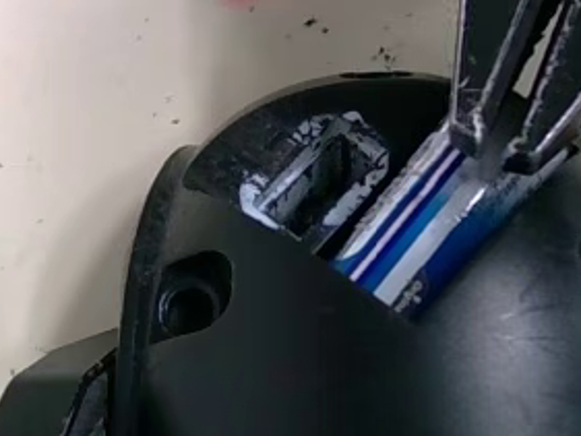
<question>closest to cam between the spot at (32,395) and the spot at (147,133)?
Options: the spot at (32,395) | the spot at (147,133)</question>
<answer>the spot at (32,395)</answer>
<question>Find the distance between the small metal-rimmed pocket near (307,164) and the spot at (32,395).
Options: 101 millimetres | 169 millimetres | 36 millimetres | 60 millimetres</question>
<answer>36 millimetres</answer>
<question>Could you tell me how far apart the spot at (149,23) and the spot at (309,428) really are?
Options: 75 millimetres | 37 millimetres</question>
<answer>75 millimetres</answer>
